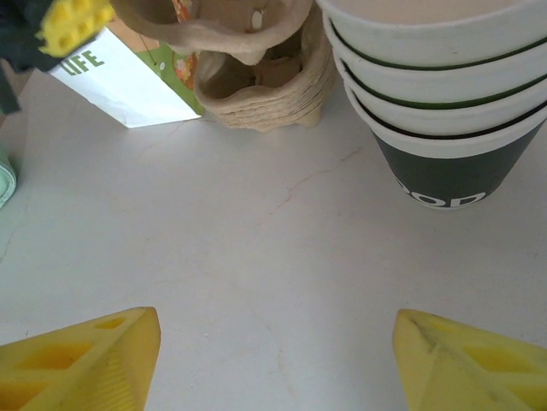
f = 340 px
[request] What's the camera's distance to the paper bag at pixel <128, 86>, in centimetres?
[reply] 29.8
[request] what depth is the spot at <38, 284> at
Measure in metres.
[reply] 0.363
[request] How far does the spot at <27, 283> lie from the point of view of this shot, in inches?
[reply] 14.6
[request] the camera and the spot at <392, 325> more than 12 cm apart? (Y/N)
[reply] Y.
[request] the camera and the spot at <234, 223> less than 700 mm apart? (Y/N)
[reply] Y.
